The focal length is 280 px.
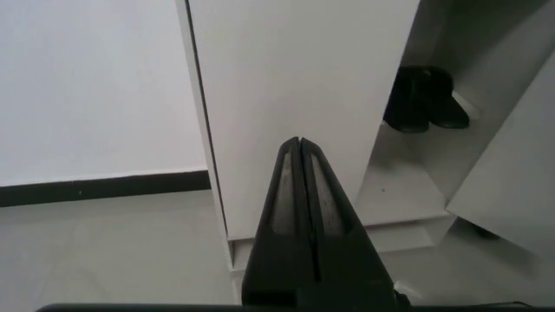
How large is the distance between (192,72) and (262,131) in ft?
0.403

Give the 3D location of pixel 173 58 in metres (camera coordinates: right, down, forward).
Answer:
(-0.211, -0.210, 0.577)

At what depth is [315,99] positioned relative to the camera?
0.379 meters

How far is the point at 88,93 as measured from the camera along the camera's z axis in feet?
1.950

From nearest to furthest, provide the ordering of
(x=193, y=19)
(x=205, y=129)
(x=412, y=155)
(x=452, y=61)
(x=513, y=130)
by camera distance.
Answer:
1. (x=193, y=19)
2. (x=205, y=129)
3. (x=513, y=130)
4. (x=452, y=61)
5. (x=412, y=155)

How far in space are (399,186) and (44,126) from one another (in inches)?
32.94

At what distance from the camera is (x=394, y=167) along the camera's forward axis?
717 millimetres

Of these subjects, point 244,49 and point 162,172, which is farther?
point 162,172

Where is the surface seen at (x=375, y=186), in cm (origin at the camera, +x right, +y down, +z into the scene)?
(23.8, 6.5, 67.7)

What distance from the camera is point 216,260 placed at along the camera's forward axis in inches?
27.03

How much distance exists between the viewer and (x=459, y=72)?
58.1 centimetres

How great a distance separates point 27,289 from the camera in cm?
62.3

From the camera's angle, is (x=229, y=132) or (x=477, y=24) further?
(x=477, y=24)

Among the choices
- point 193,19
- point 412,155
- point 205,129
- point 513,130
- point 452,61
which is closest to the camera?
point 193,19

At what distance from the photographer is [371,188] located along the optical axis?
673mm

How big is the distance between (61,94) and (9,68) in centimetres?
8.8

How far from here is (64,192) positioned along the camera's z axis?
2.473ft

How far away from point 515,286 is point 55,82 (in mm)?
1135

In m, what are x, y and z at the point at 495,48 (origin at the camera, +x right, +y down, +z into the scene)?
(0.394, -0.201, 0.498)

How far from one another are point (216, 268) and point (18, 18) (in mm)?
622

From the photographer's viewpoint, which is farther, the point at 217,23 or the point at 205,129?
the point at 205,129

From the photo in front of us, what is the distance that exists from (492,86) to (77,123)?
0.862m

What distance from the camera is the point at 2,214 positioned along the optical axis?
732 millimetres
